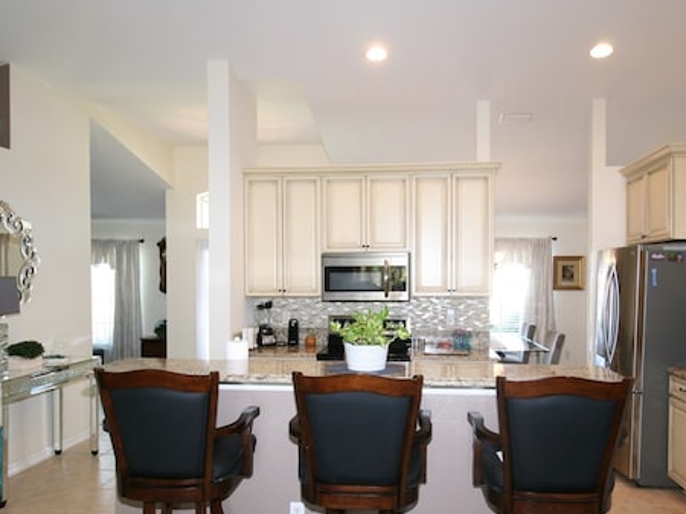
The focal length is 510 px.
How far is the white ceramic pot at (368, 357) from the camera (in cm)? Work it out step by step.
Edge pixels: (344, 356), (387, 358)
True size ≈ 19.0 cm
Size in pixels = √((387 - 344)² + (358 - 356)²) = 43 px
Distance = focal length · true size / size in pixels = 510 · 19.0 / 43 = 225.3 cm
